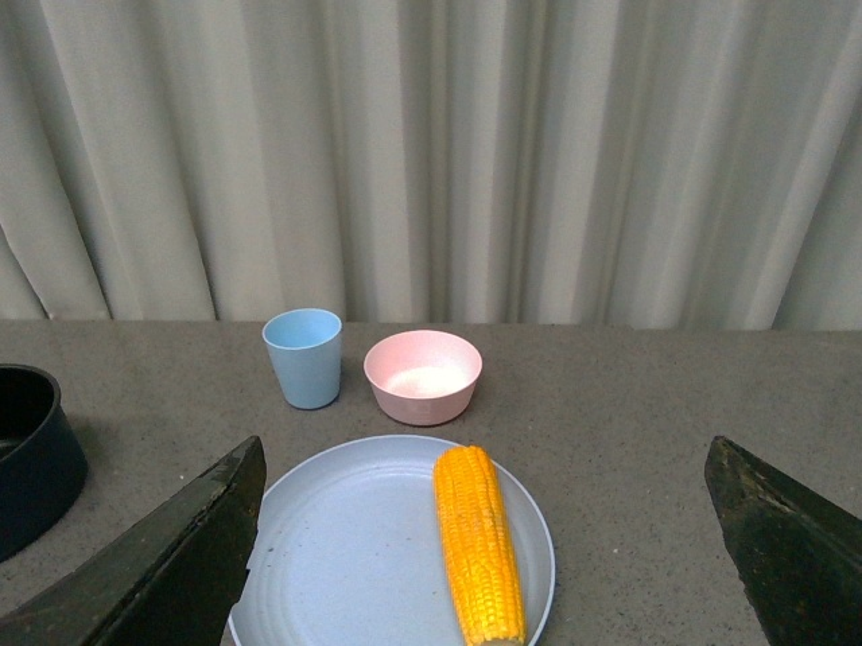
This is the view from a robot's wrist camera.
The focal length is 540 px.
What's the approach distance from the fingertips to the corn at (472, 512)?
7.1 in
